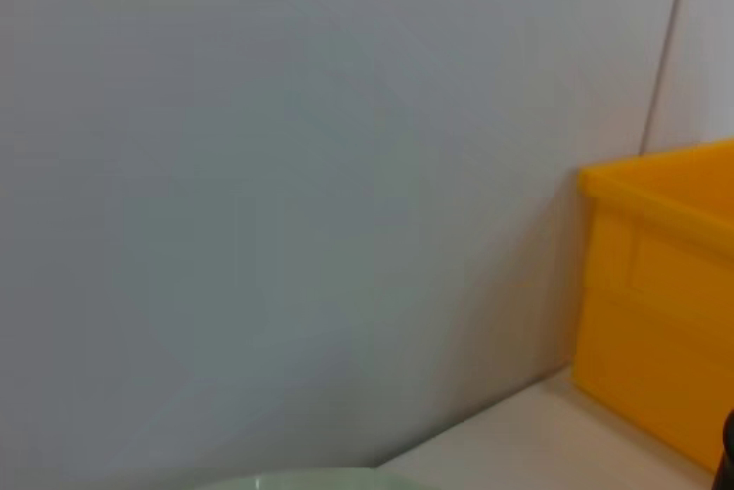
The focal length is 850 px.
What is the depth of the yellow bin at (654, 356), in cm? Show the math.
Physical size ≈ 13.2 cm
Opposite edges: (653, 155), (653, 432)
Size in pixels = 432 - 155 = 277 px
Depth = focal length · physical size / size in pixels = 850 · 13.2 / 277 = 40.5 cm
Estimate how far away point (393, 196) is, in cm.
33.0
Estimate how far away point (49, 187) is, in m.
0.247
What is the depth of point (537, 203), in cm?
39.1
